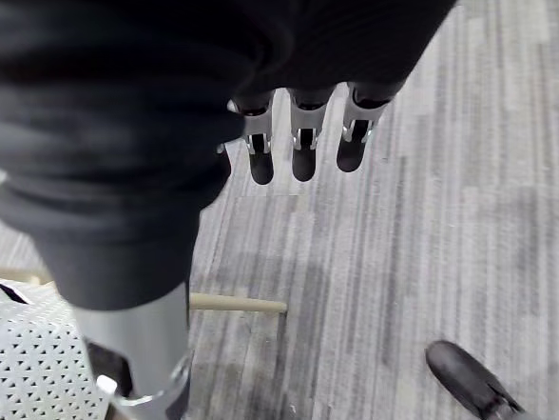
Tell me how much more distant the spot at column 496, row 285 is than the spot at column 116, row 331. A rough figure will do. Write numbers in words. four hundred eighty-three millimetres
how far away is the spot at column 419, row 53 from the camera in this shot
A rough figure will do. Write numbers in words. eighty-eight millimetres
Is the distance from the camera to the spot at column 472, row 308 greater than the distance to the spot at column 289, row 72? yes
